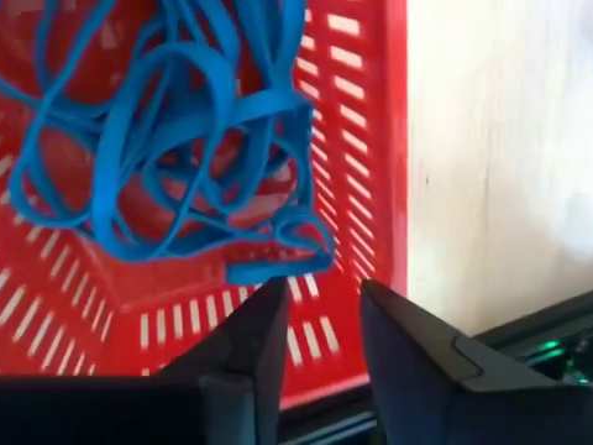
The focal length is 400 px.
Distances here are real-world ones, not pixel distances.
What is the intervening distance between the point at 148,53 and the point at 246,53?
0.03 meters

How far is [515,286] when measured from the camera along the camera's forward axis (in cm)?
22.3

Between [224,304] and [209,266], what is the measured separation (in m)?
0.02

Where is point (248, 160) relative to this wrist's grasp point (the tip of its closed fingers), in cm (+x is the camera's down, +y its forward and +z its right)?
(-3.8, 1.1, -2.3)

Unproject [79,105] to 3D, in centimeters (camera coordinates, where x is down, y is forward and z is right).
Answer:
(-3.3, 11.1, -6.1)

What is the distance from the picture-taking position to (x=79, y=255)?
0.470 feet

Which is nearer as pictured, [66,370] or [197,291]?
[66,370]

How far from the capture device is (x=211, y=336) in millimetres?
70

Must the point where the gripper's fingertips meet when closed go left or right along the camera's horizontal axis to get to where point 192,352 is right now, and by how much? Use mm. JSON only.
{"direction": "left", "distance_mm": 26}

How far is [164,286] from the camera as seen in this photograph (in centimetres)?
15.9

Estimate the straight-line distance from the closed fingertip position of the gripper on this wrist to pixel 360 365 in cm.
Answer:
4.3

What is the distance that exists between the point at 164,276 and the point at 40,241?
4.5cm

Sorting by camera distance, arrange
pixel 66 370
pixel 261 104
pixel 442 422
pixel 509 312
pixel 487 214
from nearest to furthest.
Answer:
1. pixel 442 422
2. pixel 261 104
3. pixel 66 370
4. pixel 487 214
5. pixel 509 312

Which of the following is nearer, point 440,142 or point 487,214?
point 440,142

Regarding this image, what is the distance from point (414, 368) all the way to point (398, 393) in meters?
0.01

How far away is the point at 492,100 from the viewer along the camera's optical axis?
0.499 feet

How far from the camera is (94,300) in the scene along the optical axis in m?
0.15

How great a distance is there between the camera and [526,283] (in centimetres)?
22.4

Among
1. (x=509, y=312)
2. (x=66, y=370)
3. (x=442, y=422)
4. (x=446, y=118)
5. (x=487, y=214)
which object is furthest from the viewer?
(x=509, y=312)

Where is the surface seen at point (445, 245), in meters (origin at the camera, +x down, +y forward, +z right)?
(0.011, 0.190, 0.070)

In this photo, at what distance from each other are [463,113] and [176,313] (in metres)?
0.14

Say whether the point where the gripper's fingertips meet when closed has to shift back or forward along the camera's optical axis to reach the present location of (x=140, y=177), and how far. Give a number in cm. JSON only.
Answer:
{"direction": "forward", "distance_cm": 2.2}

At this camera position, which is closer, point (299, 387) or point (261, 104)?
point (261, 104)

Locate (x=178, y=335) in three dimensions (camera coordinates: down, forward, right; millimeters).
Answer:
(44, 153, -46)

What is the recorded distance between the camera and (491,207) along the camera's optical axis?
0.18 m

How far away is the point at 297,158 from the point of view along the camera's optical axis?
0.13 meters

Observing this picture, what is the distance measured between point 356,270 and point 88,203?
90 millimetres
